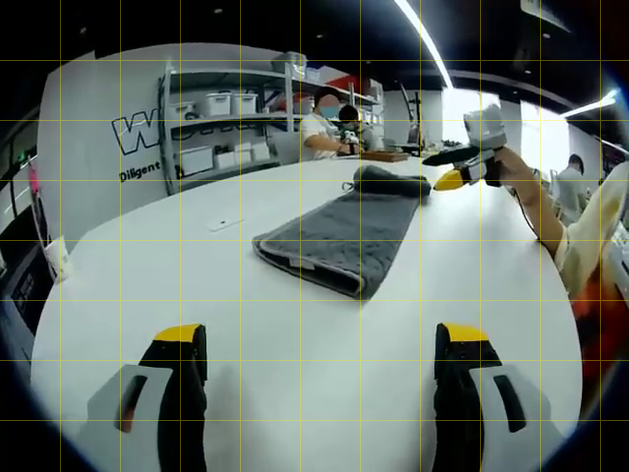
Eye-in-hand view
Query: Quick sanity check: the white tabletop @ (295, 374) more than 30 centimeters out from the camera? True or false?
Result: False.
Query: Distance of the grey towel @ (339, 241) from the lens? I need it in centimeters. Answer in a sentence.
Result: The grey towel @ (339, 241) sits 26.0 centimeters from the camera.
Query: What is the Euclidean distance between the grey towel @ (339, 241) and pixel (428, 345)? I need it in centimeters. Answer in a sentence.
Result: distance from the grey towel @ (339, 241) to pixel (428, 345) is roughly 16.4 centimeters
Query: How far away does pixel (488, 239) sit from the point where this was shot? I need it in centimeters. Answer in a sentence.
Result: Looking through the camera, pixel (488, 239) is about 26.6 centimeters away.
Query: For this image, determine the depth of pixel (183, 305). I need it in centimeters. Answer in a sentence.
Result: In this image, the depth of pixel (183, 305) is roughly 17.6 centimeters.
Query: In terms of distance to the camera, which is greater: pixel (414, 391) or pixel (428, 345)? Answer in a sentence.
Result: Depth comparison of pixel (414, 391) and pixel (428, 345): the farther is pixel (428, 345).
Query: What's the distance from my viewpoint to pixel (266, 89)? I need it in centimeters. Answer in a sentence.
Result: In this image, the depth of pixel (266, 89) is roughly 256.0 centimeters.
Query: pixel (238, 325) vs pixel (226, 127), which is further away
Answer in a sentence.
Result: Between pixel (238, 325) and pixel (226, 127), the object deeper in the scene is pixel (226, 127).
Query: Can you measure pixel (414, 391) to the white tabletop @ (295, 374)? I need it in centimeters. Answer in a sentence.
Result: Taking depth into account, pixel (414, 391) and the white tabletop @ (295, 374) are 8.1 centimeters apart.
